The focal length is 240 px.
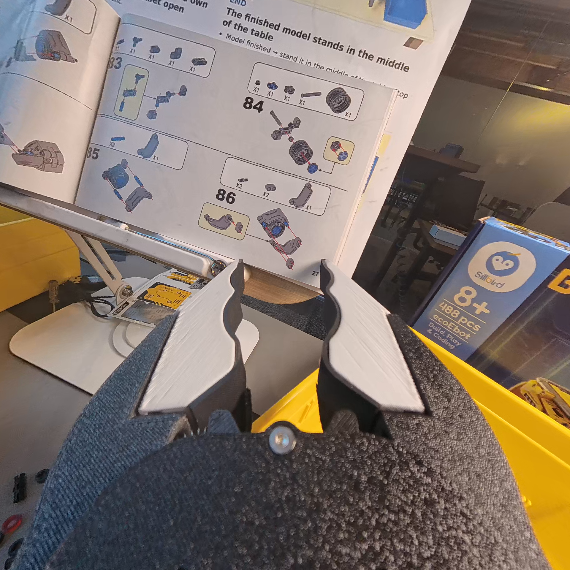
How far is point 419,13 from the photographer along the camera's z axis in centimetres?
14.6

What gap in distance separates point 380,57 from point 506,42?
4.312 m

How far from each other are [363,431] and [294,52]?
0.208 metres

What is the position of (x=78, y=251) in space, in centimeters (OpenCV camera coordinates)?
(-28.1, -4.5, 32.5)

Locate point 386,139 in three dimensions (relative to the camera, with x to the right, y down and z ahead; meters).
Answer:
(0.063, -0.091, 0.149)

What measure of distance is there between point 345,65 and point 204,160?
0.351ft

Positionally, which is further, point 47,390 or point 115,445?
point 47,390

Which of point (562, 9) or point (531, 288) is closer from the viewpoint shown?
point (531, 288)

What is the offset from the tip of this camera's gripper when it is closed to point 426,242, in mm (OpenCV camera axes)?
(908, -257, 1382)

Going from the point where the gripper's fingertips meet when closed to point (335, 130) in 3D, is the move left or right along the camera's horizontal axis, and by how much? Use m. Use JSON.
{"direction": "right", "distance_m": 0.032}

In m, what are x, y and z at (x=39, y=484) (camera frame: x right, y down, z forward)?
(-0.173, 0.140, 0.168)

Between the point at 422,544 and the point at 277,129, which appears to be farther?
the point at 277,129

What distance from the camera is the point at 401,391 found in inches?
2.57

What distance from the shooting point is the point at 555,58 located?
255.3 cm

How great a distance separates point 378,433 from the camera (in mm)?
63

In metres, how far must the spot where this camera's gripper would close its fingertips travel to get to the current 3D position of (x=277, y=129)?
0.085

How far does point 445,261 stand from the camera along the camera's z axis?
1561 millimetres

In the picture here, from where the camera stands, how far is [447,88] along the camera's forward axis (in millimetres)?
2930

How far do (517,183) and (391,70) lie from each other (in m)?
4.068

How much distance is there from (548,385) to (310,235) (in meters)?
0.251

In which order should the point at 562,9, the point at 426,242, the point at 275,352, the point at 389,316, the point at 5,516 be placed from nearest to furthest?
the point at 389,316, the point at 5,516, the point at 275,352, the point at 426,242, the point at 562,9

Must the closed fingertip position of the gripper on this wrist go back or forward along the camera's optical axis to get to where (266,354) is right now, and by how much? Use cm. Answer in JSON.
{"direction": "forward", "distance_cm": 16.3}

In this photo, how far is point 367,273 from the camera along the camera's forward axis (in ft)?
7.253

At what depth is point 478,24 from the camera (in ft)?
8.680

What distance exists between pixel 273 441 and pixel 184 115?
18.8cm

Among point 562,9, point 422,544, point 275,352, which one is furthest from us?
point 562,9

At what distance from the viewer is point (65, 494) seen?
0.153ft
